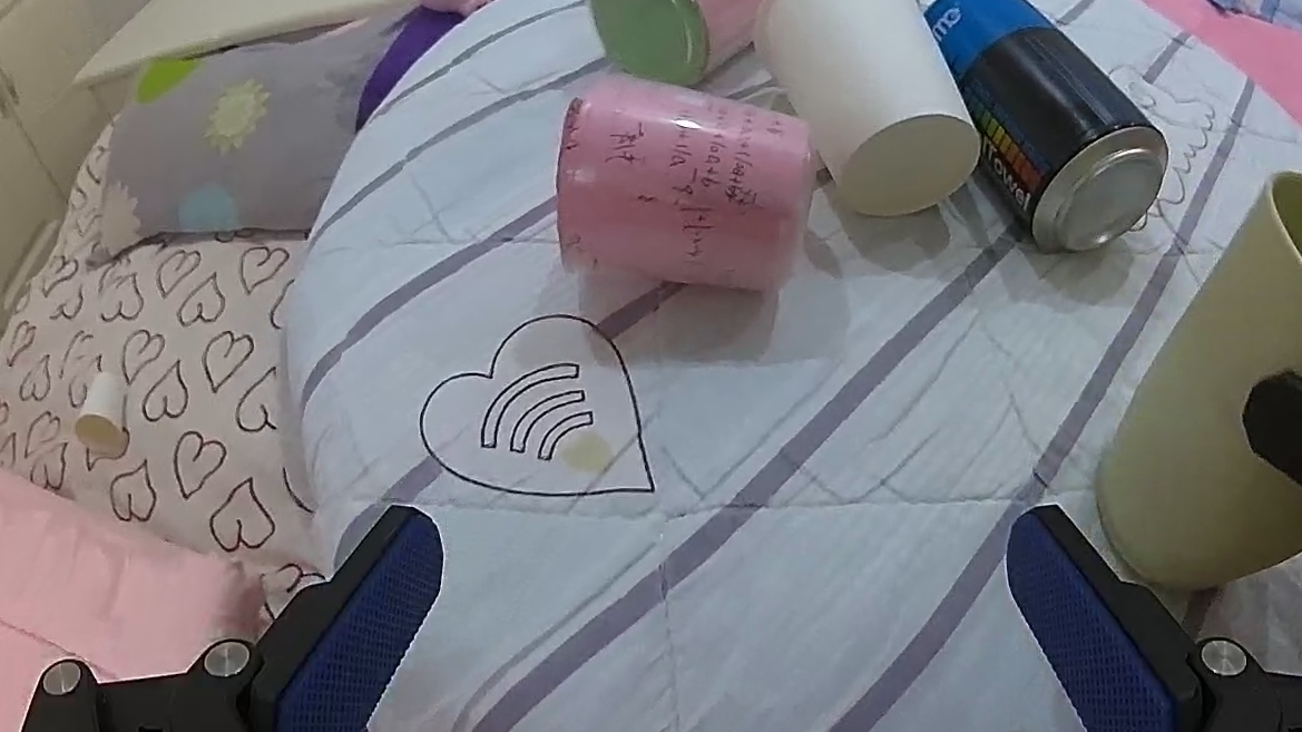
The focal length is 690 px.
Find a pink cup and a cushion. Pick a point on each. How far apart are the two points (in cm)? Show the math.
Pink cup: pixel (678, 183), depth: about 18.0 cm
Cushion: pixel (736, 528), depth: about 17.0 cm
Gap across the image: about 9.1 cm
Depth gap = 18.0 - 17.0 = 1.0 cm
Total distance = sqrt(gap across the image^2 + depth gap^2) = sqrt(9.1^2 + 1.0^2) = 9.2 cm
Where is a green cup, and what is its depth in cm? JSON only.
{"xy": [1213, 418], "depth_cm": 12.1}
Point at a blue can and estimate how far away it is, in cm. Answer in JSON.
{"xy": [1056, 128], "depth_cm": 20.8}
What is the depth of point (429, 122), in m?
0.277
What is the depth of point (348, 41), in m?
0.815
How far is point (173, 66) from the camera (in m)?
0.839
